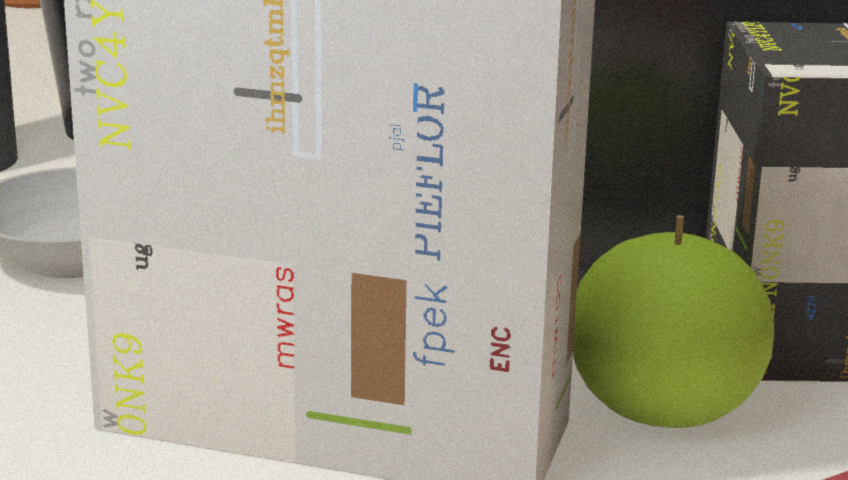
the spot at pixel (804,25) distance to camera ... 24.2 inches
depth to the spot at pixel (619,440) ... 21.8 inches
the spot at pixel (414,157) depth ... 18.9 inches
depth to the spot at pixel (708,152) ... 25.5 inches
